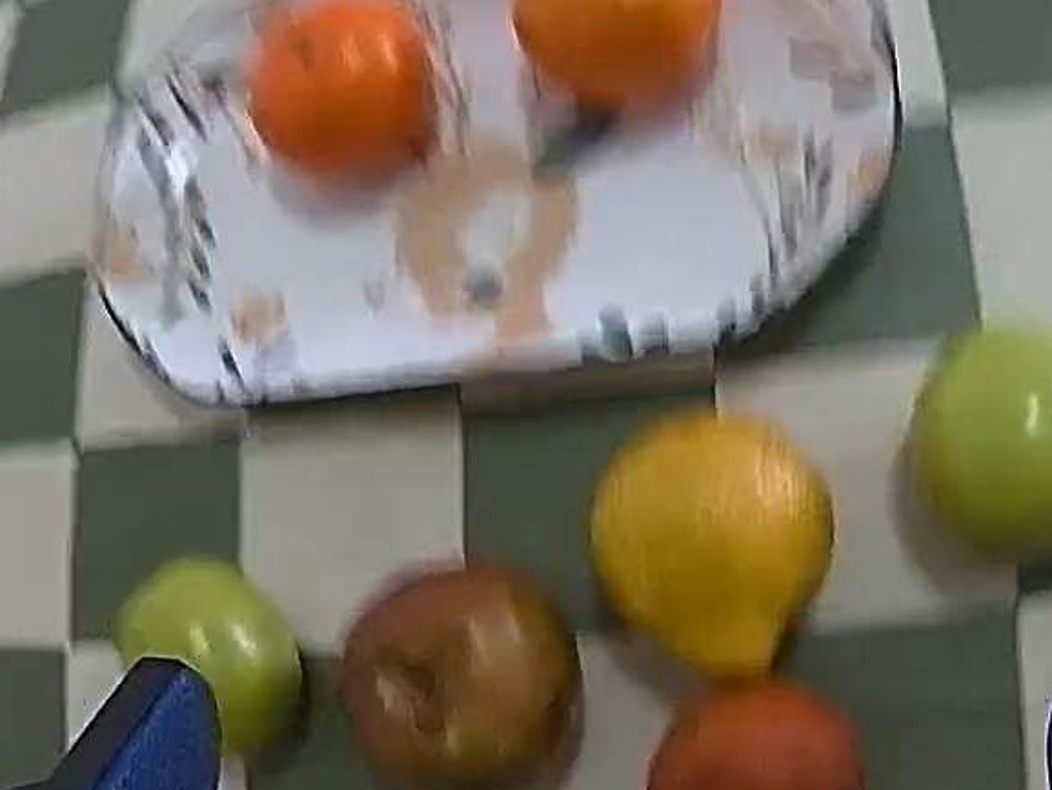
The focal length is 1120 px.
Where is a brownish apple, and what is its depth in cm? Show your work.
Location: (463, 678)
Edges: (343, 703), (577, 656)
Apparent span = √((577 - 343)² + (703 - 656)²) = 239 px
Real span ≈ 6.3 cm
Distance from the camera = focal length × real span / apparent span = 1120 × 6.3 / 239 = 29.5 cm
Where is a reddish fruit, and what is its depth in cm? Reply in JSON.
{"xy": [754, 781], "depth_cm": 25.1}
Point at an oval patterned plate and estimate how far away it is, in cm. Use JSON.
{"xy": [728, 237], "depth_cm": 33.2}
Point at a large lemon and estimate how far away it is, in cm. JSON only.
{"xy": [714, 532], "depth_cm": 26.2}
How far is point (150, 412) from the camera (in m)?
0.38
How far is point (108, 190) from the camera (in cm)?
37.7
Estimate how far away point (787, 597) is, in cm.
26.5
